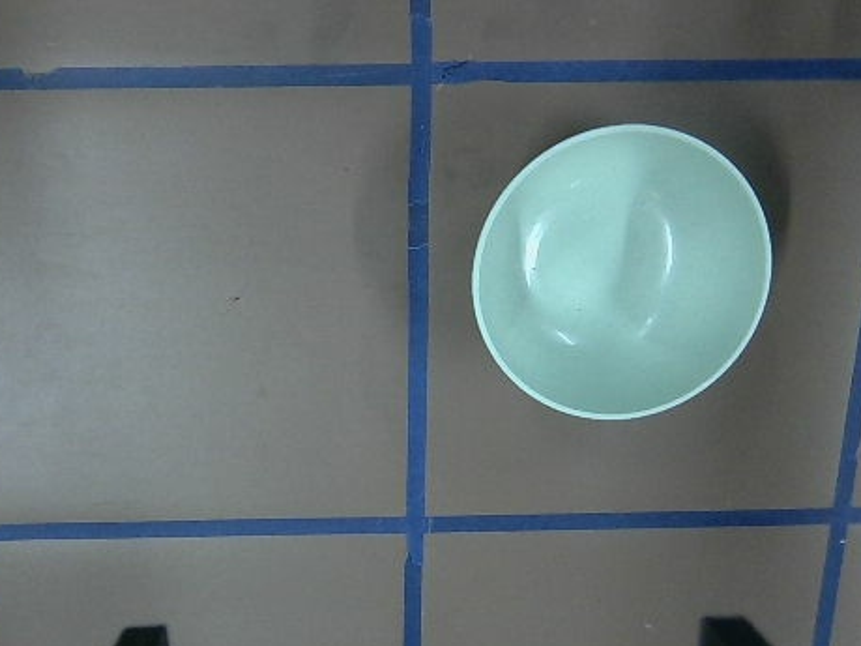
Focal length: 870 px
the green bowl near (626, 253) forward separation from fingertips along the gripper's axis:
28.9 centimeters
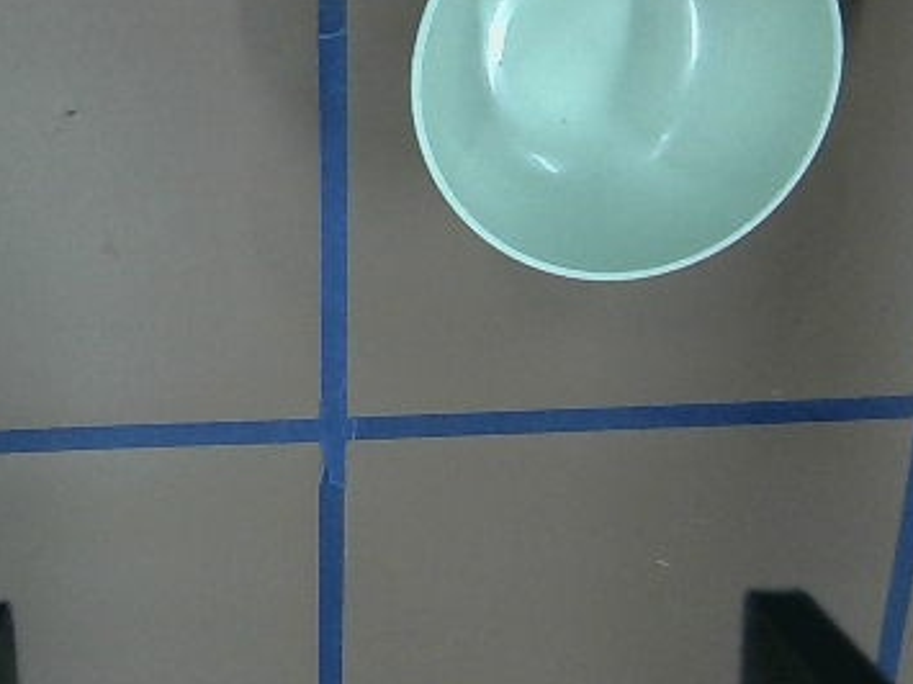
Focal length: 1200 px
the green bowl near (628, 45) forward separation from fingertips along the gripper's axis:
27.1 centimeters
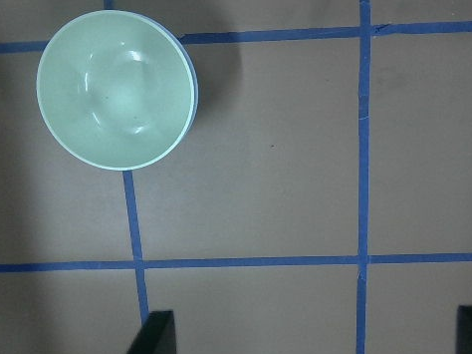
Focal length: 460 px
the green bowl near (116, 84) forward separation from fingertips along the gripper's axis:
30.5 centimeters
